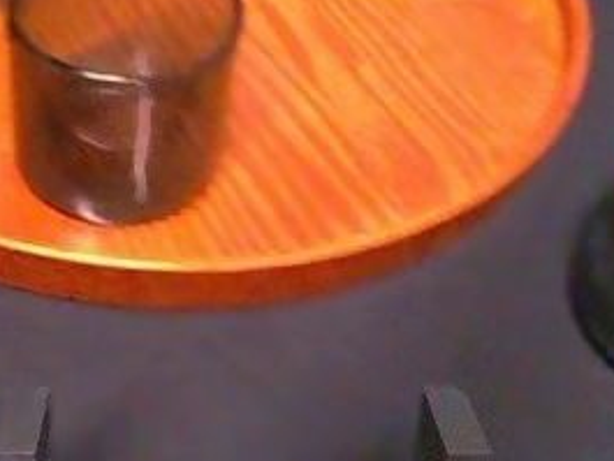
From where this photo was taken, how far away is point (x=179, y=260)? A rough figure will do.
The depth is 0.24 m.
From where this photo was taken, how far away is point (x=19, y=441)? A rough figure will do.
The depth is 0.16 m.
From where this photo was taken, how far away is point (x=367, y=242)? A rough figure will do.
The depth is 0.26 m.
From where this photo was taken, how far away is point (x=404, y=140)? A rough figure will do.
The depth is 0.31 m.
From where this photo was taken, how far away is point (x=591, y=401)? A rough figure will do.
The depth is 0.27 m.
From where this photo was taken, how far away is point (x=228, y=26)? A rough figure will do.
The depth is 0.25 m.
